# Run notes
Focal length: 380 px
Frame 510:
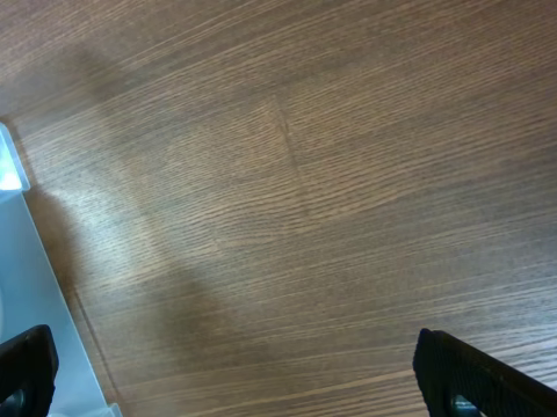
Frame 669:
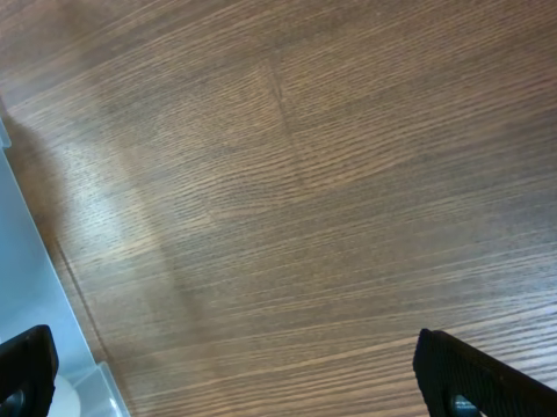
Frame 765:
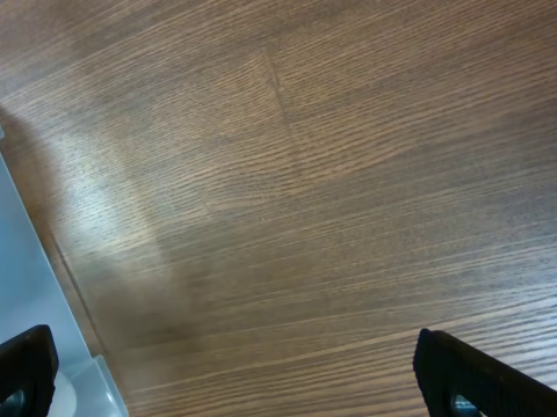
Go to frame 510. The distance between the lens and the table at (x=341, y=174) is 28 centimetres.
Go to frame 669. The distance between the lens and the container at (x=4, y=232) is 27 centimetres.
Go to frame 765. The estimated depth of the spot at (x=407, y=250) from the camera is 27 centimetres.
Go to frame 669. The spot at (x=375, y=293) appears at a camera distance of 28 centimetres.
